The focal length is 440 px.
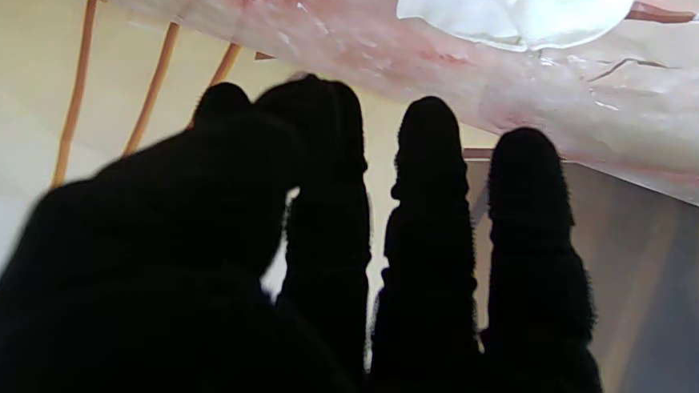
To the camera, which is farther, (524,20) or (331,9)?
(331,9)

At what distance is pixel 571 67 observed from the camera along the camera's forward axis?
22.9 cm

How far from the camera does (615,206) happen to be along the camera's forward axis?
369 mm

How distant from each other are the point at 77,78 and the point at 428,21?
377 millimetres

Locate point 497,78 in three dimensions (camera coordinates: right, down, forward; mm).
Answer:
(87, -71, 268)

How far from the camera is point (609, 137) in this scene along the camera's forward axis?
30.1cm

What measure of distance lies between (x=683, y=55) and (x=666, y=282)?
0.24m

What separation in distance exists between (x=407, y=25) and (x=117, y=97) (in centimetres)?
31.4

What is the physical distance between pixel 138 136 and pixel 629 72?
0.39 metres

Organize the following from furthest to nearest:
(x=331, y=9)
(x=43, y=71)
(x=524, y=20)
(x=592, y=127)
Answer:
1. (x=43, y=71)
2. (x=592, y=127)
3. (x=331, y=9)
4. (x=524, y=20)

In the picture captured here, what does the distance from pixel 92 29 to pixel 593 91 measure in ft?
1.45

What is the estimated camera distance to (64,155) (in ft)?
1.34

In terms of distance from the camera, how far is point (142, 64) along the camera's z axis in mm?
407

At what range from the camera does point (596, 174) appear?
1.212 feet

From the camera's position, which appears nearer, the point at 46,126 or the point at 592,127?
the point at 592,127

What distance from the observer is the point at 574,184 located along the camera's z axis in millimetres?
370

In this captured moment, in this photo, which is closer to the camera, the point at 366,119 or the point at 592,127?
the point at 592,127

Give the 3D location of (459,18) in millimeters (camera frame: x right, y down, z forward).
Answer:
(49, -81, 199)

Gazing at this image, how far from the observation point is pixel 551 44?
0.19 meters

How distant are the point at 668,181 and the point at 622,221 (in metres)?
0.04

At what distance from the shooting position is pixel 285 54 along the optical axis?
350mm

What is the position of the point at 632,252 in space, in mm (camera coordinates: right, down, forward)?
(218, 42, 370)

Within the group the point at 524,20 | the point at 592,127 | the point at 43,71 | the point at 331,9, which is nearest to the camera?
the point at 524,20
